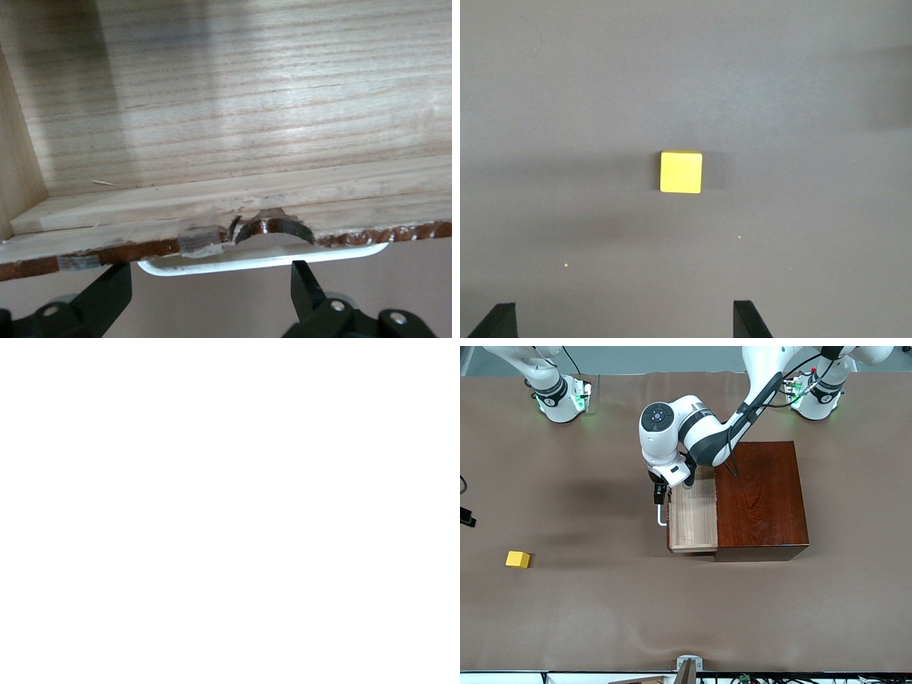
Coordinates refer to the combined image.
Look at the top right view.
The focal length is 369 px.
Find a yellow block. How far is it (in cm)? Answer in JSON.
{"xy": [680, 172], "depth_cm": 45.3}
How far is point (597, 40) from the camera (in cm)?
47.7
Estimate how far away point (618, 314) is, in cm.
52.8
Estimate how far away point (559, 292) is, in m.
0.53
